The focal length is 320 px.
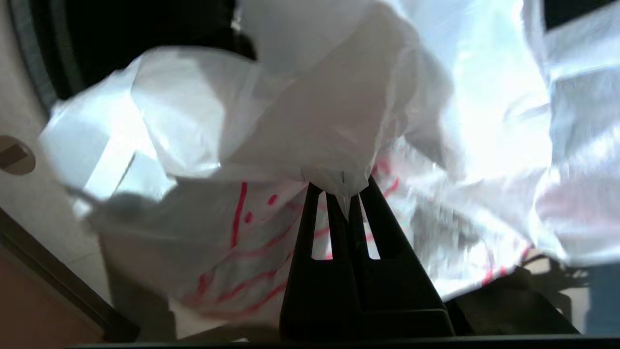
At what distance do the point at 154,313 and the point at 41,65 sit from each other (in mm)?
437

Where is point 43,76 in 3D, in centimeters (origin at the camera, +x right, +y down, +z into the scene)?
(-32.6, -12.7, 38.3)

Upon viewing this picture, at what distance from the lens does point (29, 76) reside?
382 millimetres

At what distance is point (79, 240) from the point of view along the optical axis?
502 mm

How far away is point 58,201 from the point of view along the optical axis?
467 mm

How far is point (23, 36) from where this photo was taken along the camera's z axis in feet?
1.193

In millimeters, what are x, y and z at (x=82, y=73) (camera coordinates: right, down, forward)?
(-278, -130, 382)

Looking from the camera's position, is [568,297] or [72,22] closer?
[72,22]

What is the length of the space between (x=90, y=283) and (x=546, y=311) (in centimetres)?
74.8

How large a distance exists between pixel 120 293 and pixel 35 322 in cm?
11.6

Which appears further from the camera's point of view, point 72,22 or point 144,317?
point 144,317

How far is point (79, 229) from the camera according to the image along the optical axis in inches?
19.41

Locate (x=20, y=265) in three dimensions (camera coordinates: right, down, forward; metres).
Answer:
(-0.446, 0.133, 0.482)

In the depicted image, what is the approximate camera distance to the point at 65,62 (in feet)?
1.237

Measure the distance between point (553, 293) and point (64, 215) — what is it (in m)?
0.831

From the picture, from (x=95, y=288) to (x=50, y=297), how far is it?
0.205ft

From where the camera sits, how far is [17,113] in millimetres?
401

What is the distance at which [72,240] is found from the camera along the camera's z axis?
1.647 feet

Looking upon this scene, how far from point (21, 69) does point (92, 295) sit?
38.5 cm

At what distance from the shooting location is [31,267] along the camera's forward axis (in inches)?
19.50

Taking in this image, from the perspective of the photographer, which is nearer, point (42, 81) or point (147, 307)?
point (42, 81)
